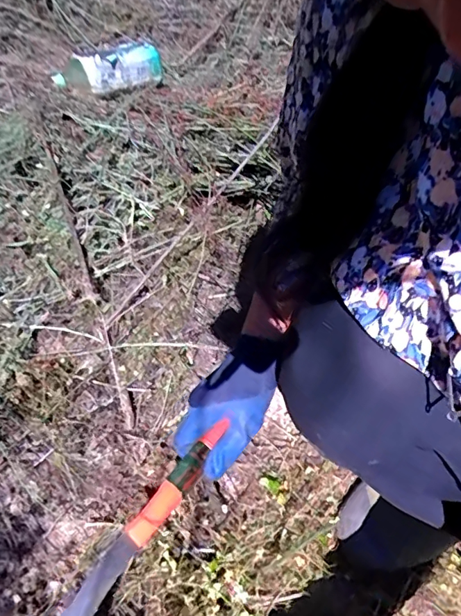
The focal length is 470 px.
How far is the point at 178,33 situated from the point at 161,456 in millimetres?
1021

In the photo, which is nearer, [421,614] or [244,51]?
[421,614]

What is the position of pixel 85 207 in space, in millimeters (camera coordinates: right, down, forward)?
(-211, -145, 678)

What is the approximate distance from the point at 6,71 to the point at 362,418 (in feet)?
3.195

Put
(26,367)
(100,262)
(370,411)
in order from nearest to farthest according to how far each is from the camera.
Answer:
1. (370,411)
2. (26,367)
3. (100,262)

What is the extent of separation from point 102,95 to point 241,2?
56.3cm

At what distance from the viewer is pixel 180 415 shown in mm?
598

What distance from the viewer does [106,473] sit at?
1.707 feet

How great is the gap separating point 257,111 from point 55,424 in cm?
51.3

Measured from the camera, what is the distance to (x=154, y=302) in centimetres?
66.5

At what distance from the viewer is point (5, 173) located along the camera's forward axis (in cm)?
66.0

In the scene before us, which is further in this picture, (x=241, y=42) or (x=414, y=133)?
(x=241, y=42)

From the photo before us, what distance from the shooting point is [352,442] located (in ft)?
0.948

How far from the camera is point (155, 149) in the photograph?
75.4cm

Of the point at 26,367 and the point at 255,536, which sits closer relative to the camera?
the point at 255,536

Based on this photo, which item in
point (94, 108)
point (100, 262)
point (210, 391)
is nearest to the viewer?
point (210, 391)

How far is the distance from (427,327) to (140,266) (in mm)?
486

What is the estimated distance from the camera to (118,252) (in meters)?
0.672

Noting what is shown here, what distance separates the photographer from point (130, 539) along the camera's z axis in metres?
0.392

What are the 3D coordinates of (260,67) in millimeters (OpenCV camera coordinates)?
(65, -513, 1003)

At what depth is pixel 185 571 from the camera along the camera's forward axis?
1.522ft

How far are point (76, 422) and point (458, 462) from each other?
418mm

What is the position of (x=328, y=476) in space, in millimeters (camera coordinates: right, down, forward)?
(117, 201, 560)
